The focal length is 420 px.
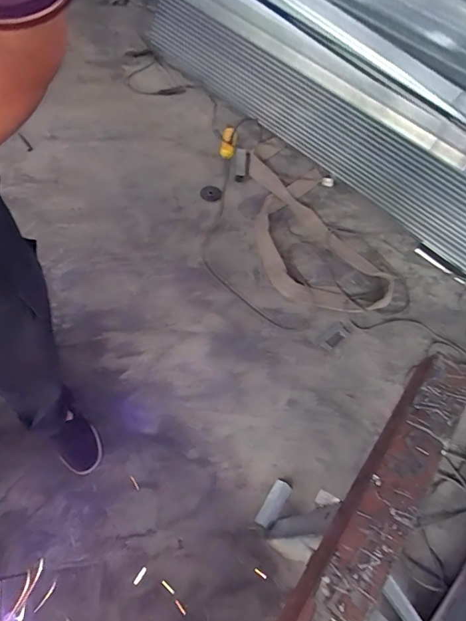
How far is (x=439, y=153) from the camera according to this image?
1441 millimetres

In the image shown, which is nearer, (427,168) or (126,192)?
(427,168)

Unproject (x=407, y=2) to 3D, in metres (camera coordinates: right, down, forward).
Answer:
(0.451, -0.794, 1.094)

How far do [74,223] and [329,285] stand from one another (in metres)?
0.978

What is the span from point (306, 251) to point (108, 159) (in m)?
0.882

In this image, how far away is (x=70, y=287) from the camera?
1.462m

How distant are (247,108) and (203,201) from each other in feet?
1.667

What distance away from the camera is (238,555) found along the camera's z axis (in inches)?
43.72

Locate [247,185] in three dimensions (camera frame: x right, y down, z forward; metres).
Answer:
(0.061, -0.521, 1.762)

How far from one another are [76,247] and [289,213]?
81.9cm

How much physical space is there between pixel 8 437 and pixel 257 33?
1.763m

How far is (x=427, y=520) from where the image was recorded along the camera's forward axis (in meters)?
1.175

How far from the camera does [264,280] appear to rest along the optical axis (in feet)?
5.000

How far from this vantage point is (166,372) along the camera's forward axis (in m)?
1.323

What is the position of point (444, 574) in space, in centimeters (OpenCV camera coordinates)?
(55.7, 69.4, 108.9)

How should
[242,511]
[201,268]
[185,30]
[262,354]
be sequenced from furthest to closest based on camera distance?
[185,30] → [201,268] → [262,354] → [242,511]

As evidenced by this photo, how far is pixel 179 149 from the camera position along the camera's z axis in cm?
185.6

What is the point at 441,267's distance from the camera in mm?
1587

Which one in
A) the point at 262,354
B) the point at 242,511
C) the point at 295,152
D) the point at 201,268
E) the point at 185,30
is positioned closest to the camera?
the point at 242,511

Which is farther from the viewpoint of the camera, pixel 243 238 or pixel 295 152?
pixel 295 152

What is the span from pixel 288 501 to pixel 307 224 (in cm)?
98.6

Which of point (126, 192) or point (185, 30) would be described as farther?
point (185, 30)

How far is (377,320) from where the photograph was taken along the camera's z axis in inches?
58.02
